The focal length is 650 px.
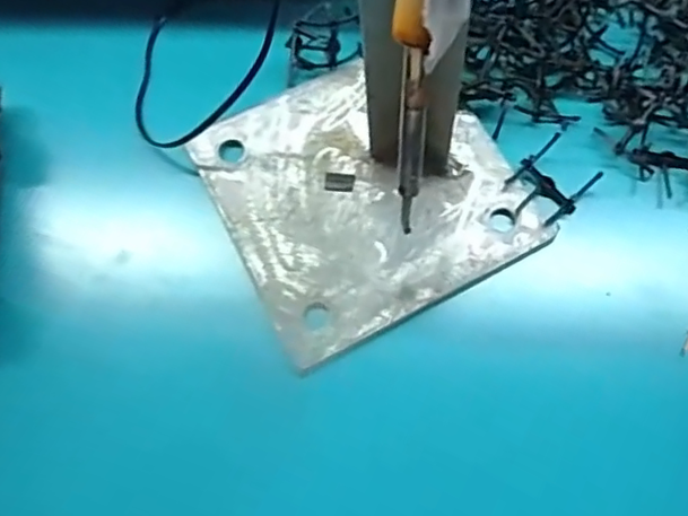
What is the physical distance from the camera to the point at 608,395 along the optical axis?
0.411m

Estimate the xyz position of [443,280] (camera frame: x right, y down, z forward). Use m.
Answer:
(0.069, 0.015, 0.430)

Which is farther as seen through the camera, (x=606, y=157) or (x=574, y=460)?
(x=606, y=157)

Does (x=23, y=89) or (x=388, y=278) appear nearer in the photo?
(x=388, y=278)

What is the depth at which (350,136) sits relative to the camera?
475 millimetres

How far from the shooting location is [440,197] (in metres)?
0.453

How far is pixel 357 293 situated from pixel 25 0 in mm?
381

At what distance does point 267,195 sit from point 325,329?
107mm

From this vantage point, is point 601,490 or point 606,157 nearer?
point 601,490

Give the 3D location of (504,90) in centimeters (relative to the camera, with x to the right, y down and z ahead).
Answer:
(11.8, -12.2, 45.8)

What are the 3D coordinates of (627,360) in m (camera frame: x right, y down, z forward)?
(0.194, 0.070, 0.416)

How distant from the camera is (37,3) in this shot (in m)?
0.570

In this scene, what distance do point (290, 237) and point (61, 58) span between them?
0.274m

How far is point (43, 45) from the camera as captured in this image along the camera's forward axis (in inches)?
22.72

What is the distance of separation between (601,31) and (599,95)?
0.184ft

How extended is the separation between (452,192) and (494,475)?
195 mm

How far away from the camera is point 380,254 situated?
1.439ft

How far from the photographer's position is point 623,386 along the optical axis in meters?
0.409

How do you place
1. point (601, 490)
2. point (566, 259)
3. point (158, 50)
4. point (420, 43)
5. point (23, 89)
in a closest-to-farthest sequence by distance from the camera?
point (420, 43) < point (601, 490) < point (566, 259) < point (158, 50) < point (23, 89)

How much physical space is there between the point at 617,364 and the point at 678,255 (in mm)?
90

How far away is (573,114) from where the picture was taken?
0.469 m

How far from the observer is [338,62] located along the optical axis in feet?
1.633

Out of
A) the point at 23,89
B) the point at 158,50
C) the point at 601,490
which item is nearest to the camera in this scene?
the point at 601,490
